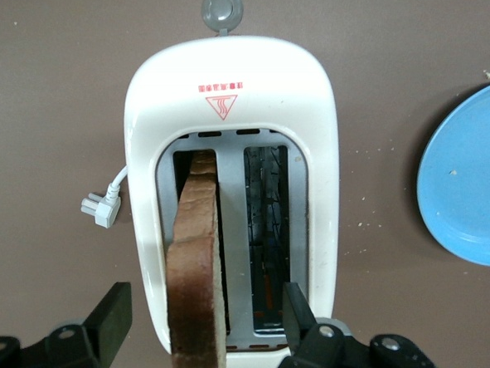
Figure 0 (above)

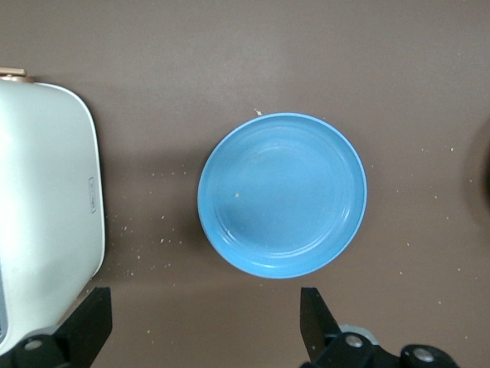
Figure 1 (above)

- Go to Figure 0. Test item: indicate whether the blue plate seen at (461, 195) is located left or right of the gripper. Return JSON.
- {"result": "right"}
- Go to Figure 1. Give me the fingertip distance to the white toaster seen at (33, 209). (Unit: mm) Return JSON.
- {"result_mm": 149}
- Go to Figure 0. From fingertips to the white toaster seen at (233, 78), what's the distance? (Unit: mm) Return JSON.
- {"result_mm": 113}
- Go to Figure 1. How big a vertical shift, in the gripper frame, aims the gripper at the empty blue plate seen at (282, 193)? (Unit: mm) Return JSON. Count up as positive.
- {"up_mm": 16}
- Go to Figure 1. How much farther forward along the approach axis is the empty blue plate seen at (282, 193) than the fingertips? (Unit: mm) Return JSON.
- {"result_mm": 230}
